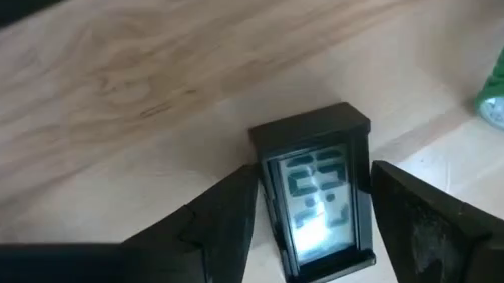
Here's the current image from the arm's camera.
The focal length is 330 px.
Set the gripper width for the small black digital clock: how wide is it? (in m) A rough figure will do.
0.03m
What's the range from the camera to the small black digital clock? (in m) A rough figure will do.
0.10m
